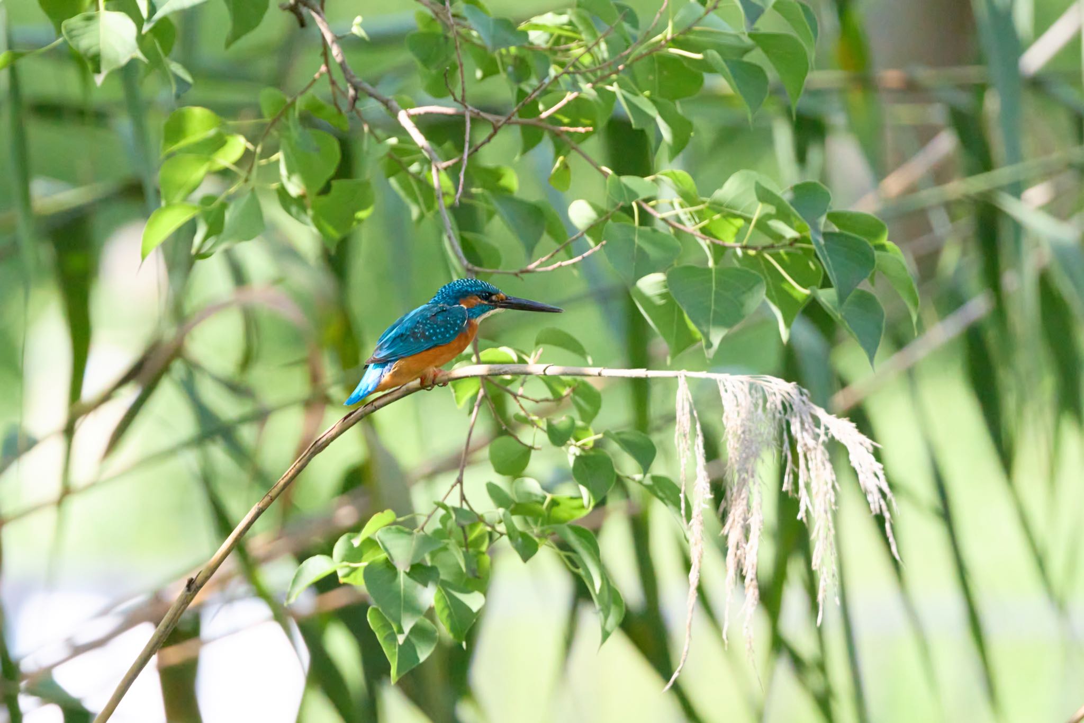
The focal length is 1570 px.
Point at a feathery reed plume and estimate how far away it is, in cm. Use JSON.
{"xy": [803, 478], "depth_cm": 98.1}
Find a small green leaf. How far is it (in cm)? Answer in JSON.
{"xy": [594, 576], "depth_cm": 105.7}
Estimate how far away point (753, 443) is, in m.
0.98
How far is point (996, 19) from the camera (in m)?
1.56
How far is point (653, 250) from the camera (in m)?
1.04
